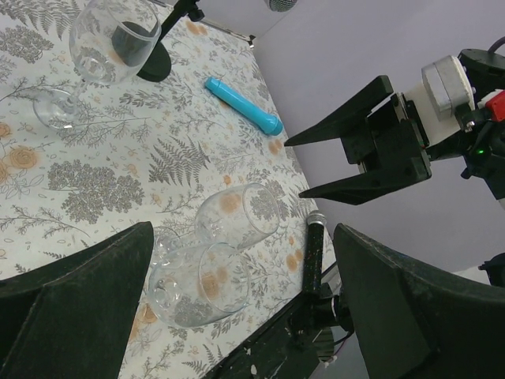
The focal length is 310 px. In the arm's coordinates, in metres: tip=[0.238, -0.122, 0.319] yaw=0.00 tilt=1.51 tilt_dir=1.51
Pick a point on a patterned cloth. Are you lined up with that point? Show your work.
Patterned cloth: at (156, 148)
Going straight down, the gripper lands at: (37, 321)
Offset right in the picture ≈ 0.080 m
Offset up in the picture ≈ 0.291 m
Picture right, in the arm's axes = (cos(yaw), sin(yaw)) = (cos(0.00), sin(0.00)) = (1.000, 0.000)
Picture up, in the arm's axes = (-sin(yaw), cos(yaw)) = (0.000, 1.000)
Move = offset right × picture right + offset up × picture up = 0.080 × (1.000, 0.000) + 0.291 × (0.000, 1.000) = (0.080, 0.291) m
New position = tip + move = (0.238, -0.122) + (0.080, 0.291) = (0.318, 0.169) m
Length of the move = √(0.080² + 0.291²) = 0.302 m
Lined up (within 0.02 m)? 0.302 ≥ 0.02, so no
